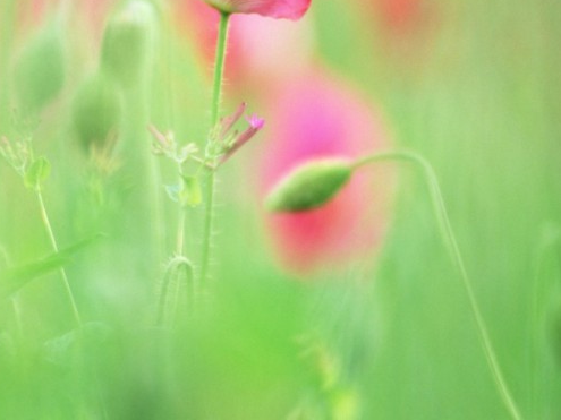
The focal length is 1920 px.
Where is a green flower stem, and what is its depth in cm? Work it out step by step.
Location: (212, 125)
Edge pixels: (203, 290), (223, 11)
Apparent span = √((223 - 203)² + (290 - 11)²) = 280 px
Real span ≈ 6.7 cm
Distance from the camera = focal length · real span / apparent span = 1920 · 6.7 / 280 = 45.9 cm
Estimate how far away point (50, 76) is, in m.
0.602
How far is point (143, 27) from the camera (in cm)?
54.5
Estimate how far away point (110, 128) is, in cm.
53.2
